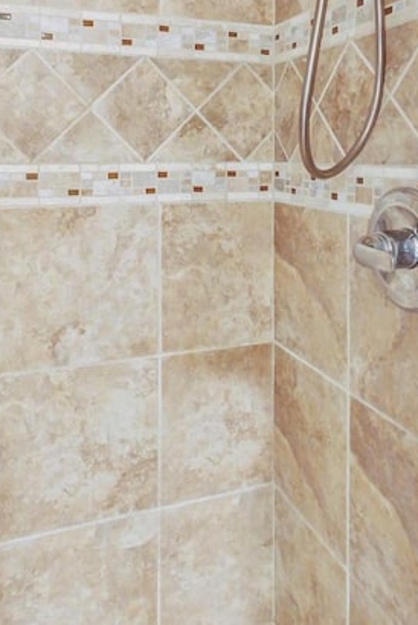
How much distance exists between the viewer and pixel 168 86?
103cm

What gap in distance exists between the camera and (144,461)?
120 cm

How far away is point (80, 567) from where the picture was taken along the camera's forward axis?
47.5 inches

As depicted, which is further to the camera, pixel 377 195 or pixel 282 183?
pixel 282 183

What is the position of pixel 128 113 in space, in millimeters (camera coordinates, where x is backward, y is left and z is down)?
(-1026, 147, -367)

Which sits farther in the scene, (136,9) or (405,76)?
(136,9)

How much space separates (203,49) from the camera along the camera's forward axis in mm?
1036

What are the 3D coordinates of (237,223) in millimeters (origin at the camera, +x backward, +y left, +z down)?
(-1155, -56, -184)

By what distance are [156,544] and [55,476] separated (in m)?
0.24

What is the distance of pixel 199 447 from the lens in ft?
4.07

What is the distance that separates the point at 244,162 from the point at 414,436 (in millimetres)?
574

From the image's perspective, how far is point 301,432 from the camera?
1.17m

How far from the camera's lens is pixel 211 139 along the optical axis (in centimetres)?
109

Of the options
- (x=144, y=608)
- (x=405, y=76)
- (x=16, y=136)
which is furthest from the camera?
(x=144, y=608)

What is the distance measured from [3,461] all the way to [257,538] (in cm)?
53

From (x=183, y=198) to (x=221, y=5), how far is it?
1.25 feet

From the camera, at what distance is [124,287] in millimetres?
1111

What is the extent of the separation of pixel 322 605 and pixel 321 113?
2.74 ft

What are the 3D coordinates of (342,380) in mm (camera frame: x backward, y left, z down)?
(-995, -215, 94)

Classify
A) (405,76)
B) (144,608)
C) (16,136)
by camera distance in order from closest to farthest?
1. (405,76)
2. (16,136)
3. (144,608)

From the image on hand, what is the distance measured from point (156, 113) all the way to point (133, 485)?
69cm

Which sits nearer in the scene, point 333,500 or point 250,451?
point 333,500

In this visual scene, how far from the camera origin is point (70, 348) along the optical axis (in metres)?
1.11
